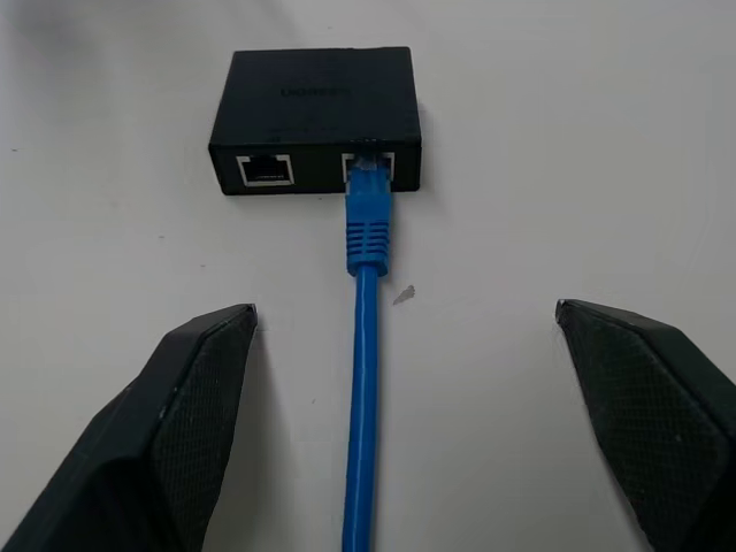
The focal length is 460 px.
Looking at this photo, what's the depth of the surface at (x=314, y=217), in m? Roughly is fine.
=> 0.12m
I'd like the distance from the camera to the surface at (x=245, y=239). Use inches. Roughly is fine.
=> 5in
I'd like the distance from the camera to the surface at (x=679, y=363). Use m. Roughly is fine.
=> 0.07m
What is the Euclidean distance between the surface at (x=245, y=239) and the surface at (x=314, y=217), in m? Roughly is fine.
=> 0.02m
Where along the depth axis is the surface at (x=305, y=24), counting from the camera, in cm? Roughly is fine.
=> 17cm
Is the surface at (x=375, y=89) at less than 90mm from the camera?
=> no
